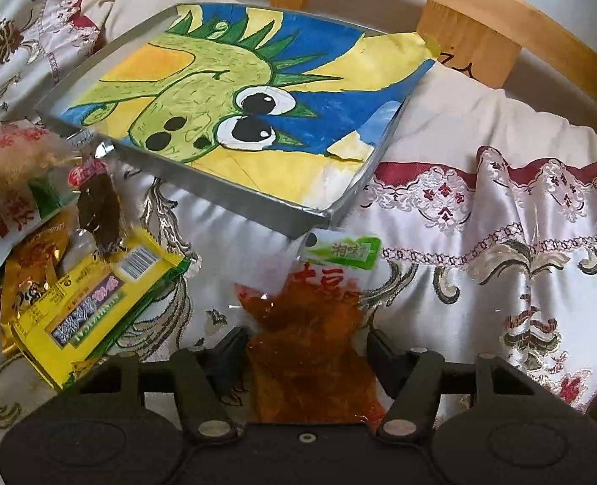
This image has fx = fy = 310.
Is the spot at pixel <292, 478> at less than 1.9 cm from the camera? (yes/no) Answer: no
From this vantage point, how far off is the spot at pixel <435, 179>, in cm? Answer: 20.7 cm
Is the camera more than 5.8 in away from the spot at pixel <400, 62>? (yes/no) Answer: yes
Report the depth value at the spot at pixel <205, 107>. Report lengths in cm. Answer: 25.1 cm
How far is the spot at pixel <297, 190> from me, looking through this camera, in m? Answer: 0.202 m
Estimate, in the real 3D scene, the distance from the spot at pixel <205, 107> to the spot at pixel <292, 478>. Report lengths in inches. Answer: 10.8 in
